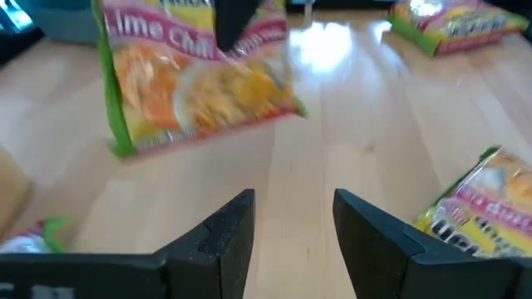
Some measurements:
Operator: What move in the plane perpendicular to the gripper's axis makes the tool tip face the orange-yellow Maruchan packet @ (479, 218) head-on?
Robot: 11.8 centimetres right, 3.8 centimetres down.
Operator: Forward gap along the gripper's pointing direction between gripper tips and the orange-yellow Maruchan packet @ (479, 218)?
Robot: 4.3 centimetres.
